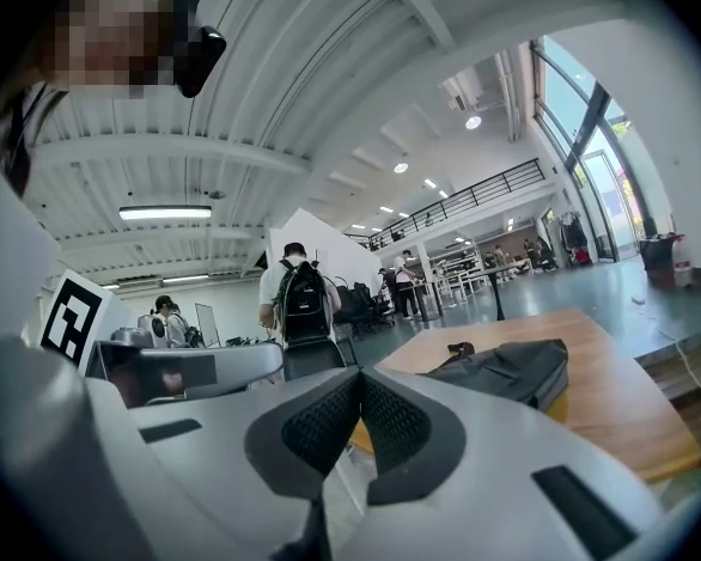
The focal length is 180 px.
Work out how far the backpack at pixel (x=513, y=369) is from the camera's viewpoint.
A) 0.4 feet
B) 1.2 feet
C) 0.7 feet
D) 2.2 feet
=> B
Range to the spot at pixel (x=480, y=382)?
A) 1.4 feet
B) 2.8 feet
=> A
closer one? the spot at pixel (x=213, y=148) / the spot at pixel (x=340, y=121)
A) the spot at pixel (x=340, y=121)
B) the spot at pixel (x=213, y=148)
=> B
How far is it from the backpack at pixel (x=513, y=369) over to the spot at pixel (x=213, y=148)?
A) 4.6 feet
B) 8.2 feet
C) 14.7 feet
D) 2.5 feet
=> B
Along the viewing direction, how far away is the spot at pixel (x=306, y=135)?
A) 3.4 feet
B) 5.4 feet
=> B
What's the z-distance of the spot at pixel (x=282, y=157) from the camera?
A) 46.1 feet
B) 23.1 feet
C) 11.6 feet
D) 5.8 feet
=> D
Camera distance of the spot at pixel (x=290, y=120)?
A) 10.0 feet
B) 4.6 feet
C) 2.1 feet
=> B
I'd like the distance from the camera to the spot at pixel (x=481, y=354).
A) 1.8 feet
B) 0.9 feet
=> A
